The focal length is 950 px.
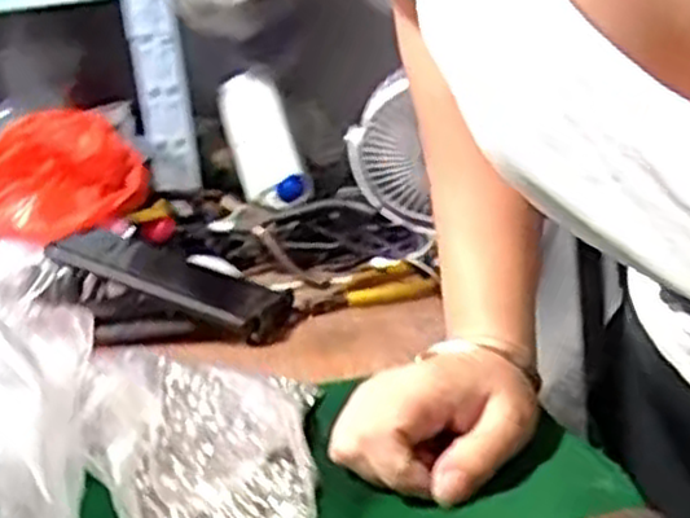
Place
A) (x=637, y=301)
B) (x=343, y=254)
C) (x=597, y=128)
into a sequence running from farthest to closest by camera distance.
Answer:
(x=343, y=254) > (x=637, y=301) > (x=597, y=128)

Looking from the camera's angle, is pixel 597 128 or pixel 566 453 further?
pixel 566 453

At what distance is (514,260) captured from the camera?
457 mm

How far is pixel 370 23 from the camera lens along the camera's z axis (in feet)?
4.510

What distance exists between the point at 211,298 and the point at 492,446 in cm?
91.1

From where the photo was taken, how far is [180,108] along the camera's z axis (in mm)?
1087

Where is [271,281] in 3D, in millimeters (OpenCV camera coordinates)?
(-63, 19, 813)

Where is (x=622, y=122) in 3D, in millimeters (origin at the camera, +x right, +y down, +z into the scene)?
(77, -38, 268)

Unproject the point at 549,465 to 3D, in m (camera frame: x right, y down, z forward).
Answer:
(0.087, 0.088, 0.412)

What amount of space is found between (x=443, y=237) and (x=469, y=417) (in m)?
0.109

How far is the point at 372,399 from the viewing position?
0.422 metres

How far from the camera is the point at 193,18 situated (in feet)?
3.383

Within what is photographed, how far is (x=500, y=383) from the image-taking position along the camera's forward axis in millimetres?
418

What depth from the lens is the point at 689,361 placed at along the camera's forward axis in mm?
413

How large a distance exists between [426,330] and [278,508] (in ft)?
0.878

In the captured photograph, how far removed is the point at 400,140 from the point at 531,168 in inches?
20.09

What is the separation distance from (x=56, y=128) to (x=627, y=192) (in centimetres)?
64.3

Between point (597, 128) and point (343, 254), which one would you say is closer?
point (597, 128)

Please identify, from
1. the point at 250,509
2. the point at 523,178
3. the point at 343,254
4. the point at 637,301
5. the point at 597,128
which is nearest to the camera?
the point at 597,128

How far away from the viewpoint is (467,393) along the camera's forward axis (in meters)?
0.411

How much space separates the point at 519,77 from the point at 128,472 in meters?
0.239

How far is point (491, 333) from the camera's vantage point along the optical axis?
45.6 cm

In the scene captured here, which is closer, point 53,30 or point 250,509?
point 250,509
